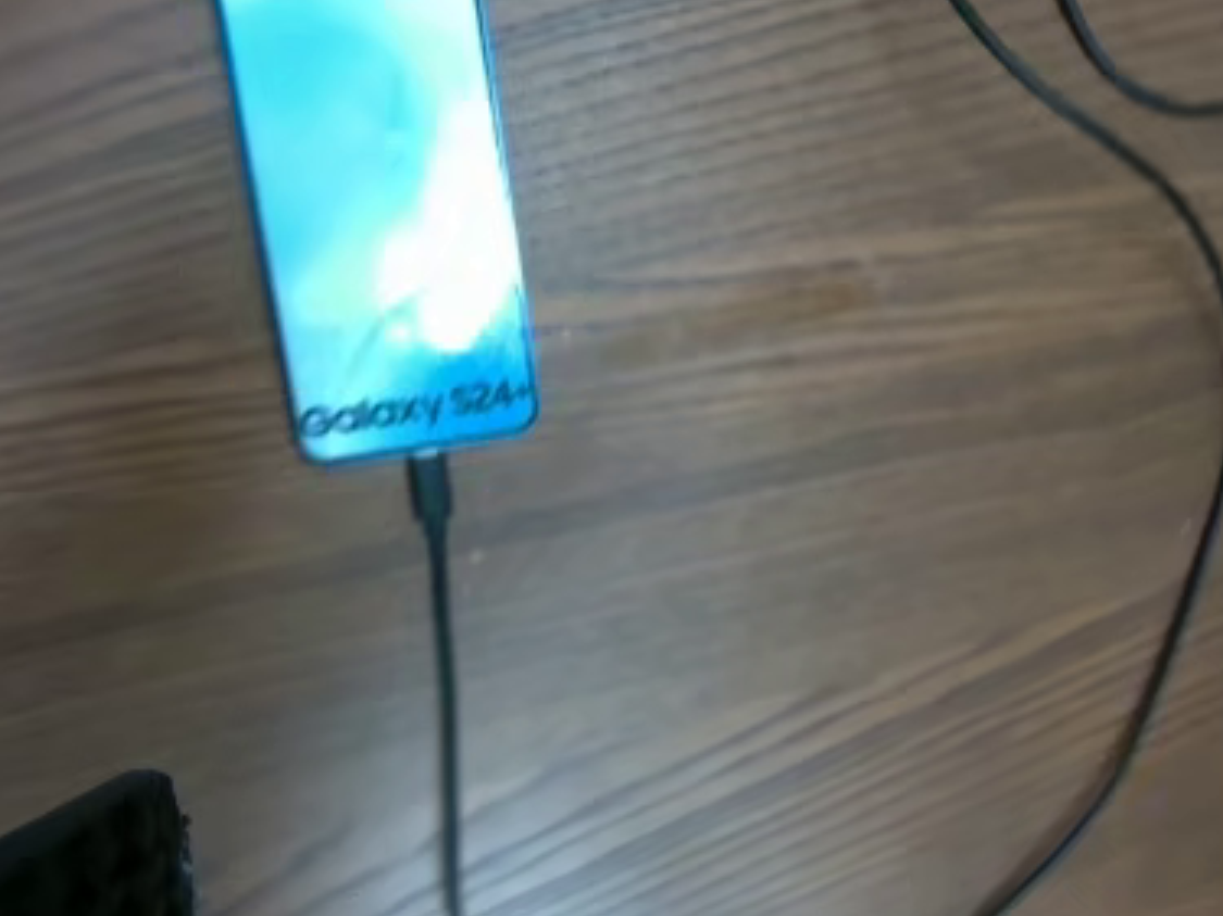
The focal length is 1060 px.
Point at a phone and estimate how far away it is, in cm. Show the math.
Position in the image: (353, 24)
Endpoints: (253, 201), (503, 158)
Size in the image = √((503 - 253)² + (201 - 158)²) = 254 px
Actual size ≈ 7.5 cm
Distance = focal length · actual size / size in the image = 1060 · 7.5 / 254 = 31.3 cm
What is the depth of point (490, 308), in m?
0.334
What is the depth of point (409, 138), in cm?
31.9
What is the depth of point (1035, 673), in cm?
42.6
